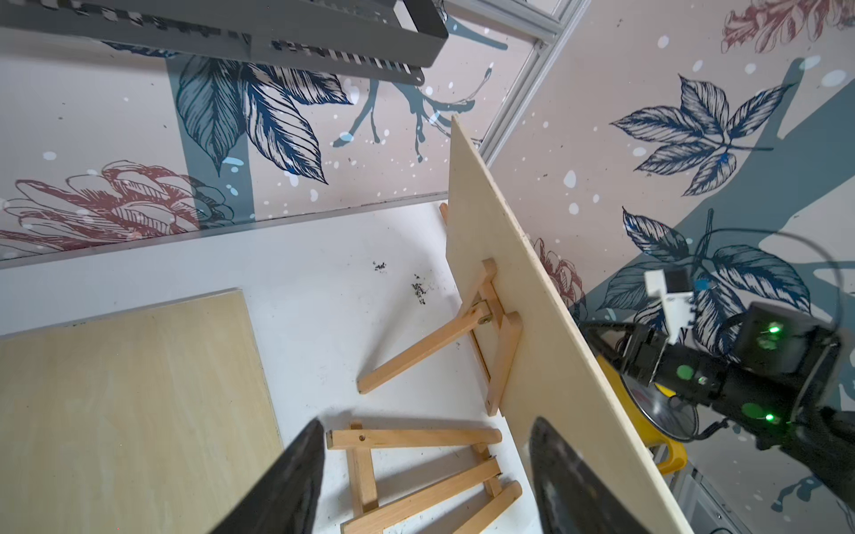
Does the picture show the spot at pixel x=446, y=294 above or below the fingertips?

above

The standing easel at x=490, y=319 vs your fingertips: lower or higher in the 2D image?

higher

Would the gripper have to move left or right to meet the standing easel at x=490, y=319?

right

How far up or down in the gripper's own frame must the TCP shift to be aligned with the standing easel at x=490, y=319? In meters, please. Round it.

0.14 m down

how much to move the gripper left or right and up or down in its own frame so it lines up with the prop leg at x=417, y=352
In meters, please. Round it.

0.01 m to the left; 0.20 m down

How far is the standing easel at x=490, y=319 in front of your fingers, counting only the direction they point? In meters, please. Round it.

0.24 m

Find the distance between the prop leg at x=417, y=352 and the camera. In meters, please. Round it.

0.40 m

